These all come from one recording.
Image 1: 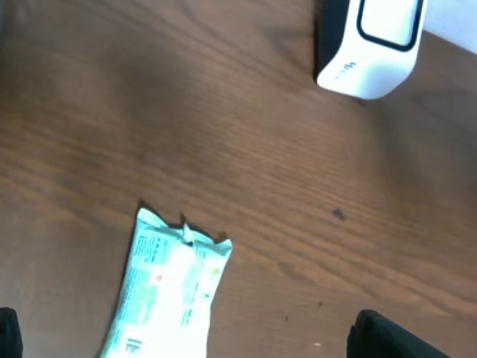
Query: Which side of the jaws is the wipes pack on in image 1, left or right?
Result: Left.
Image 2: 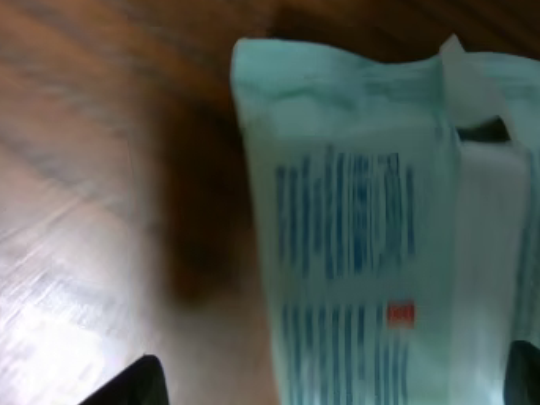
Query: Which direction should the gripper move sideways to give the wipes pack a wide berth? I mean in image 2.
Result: Left.
